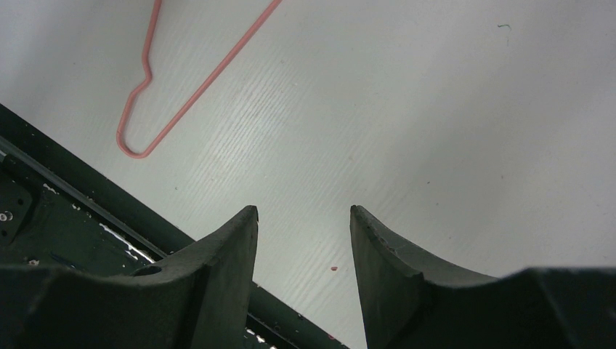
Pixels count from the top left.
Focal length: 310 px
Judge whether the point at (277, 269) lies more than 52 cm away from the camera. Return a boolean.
false
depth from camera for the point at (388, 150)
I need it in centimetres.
The point at (388, 150) sits about 27.1 cm away.
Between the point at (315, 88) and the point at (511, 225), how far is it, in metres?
About 0.206 m.
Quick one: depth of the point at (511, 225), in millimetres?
Somewhere near 268 mm.
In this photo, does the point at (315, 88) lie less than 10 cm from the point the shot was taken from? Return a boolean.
false
